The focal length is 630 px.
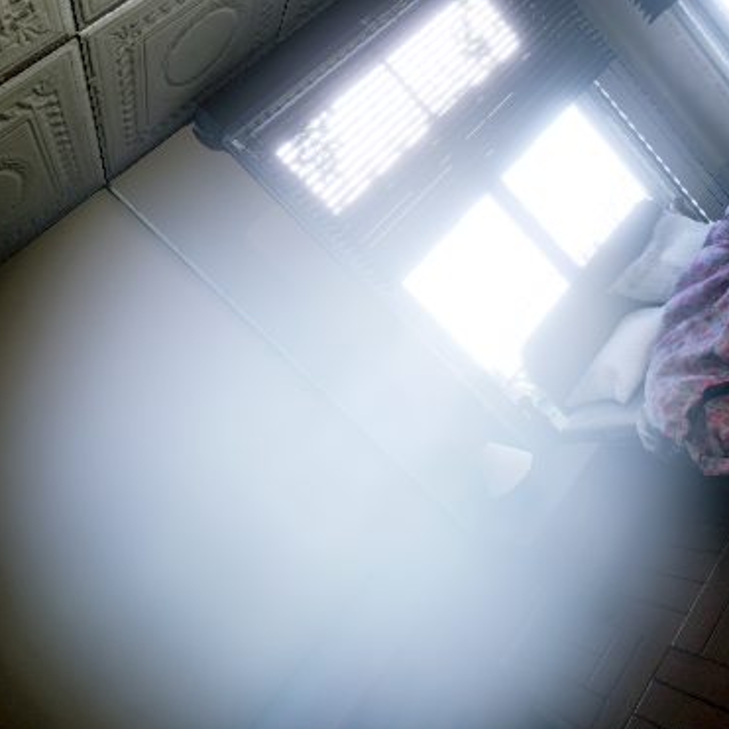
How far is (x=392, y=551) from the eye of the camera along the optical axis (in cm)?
293

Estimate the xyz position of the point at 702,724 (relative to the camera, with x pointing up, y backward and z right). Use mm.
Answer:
(-1179, -1940, 1109)

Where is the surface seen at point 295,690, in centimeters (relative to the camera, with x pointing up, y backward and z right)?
(-133, -257, -27)

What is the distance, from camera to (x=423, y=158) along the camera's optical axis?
3.07 metres

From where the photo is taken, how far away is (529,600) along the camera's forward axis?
10.2 feet

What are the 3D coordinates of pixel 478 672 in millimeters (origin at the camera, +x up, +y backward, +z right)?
(-1143, -2271, 429)

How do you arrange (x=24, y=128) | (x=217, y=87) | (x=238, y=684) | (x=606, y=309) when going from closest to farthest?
(x=24, y=128) < (x=238, y=684) < (x=217, y=87) < (x=606, y=309)

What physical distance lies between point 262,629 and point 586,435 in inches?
68.6

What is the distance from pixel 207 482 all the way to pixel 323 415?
578 mm

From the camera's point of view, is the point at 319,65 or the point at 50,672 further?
the point at 319,65

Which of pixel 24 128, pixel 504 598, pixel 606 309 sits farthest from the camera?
pixel 606 309

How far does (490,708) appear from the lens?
2264 mm

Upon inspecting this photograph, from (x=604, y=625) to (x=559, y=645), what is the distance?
0.25 m

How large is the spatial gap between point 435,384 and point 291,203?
3.63 feet

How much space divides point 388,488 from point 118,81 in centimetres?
195

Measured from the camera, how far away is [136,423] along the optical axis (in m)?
2.70

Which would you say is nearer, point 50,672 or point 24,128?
point 24,128

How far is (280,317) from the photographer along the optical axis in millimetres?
2939

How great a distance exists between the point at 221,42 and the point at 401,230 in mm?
1062

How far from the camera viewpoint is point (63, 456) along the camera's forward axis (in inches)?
103

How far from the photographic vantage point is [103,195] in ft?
9.17

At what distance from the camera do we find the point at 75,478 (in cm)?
260

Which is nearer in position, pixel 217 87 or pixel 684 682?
pixel 684 682
